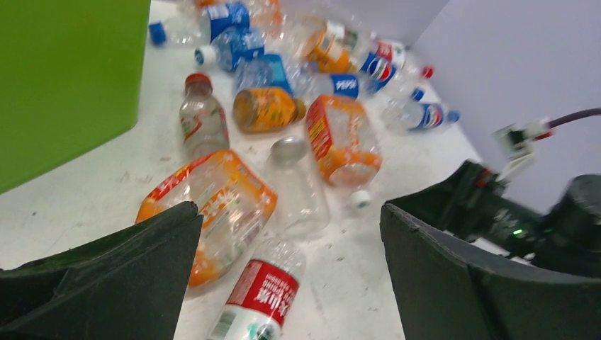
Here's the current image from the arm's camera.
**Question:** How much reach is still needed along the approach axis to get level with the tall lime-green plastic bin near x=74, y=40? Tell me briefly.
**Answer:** About 16 cm.

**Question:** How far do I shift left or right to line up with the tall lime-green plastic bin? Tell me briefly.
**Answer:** That's 18 cm left.

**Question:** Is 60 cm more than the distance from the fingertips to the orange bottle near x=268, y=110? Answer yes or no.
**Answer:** Yes

